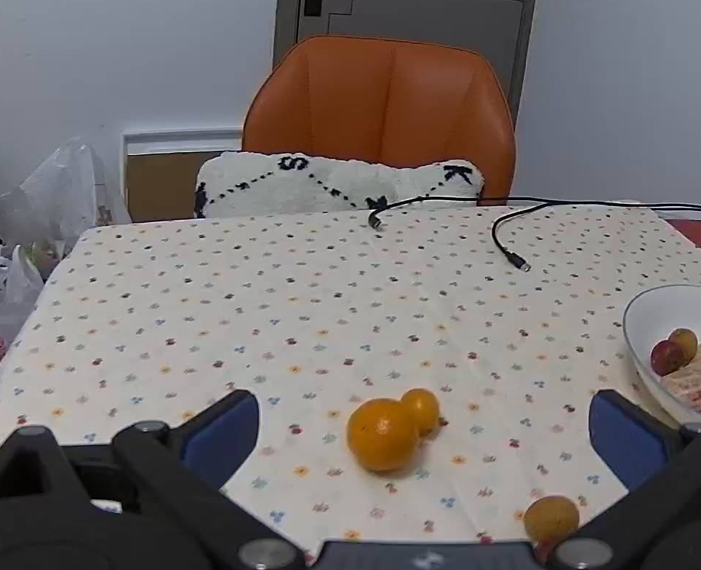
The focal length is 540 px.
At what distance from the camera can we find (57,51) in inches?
55.54

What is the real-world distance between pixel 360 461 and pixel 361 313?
0.16 m

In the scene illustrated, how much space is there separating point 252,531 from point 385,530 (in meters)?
0.20

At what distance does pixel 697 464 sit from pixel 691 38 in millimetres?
1341

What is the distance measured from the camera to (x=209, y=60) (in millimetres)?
1556

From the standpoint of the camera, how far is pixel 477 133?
0.88m

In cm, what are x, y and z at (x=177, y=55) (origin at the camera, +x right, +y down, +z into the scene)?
(-55.8, -70.0, 152.4)

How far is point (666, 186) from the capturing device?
1.16 meters

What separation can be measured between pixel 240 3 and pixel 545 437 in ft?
5.21

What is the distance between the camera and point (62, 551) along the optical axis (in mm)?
55

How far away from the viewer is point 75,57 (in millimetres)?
1437

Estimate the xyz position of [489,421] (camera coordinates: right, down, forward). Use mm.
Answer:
(84, 85, 318)

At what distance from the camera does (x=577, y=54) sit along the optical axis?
1453mm

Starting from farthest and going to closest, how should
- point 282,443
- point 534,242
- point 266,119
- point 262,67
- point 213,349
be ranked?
point 262,67 > point 266,119 > point 534,242 > point 213,349 > point 282,443

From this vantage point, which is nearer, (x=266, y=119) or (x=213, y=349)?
(x=213, y=349)

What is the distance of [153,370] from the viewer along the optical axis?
1.133 ft

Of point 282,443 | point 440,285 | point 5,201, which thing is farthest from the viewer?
point 5,201

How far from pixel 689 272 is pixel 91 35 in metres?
1.68

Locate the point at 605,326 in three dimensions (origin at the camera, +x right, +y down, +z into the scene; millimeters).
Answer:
(210, 36, 414)

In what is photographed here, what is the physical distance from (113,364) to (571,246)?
1.521 feet

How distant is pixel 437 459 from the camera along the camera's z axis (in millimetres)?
293

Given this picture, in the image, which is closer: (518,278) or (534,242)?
(518,278)

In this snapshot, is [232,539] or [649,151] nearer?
[232,539]
